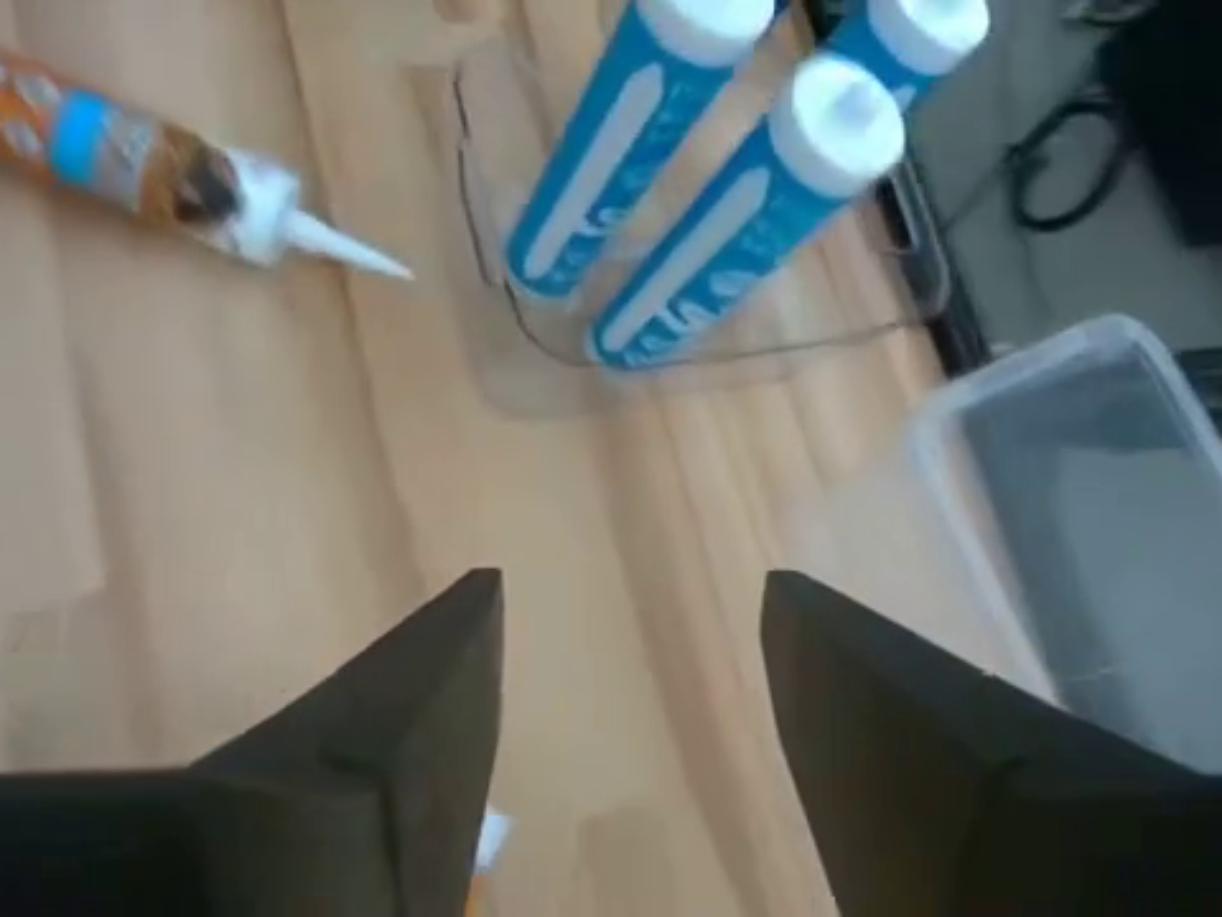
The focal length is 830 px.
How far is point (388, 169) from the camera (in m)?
0.477
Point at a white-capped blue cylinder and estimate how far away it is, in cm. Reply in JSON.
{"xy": [681, 39], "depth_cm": 29.3}
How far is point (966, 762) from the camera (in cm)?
6.3
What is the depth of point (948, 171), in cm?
190.6
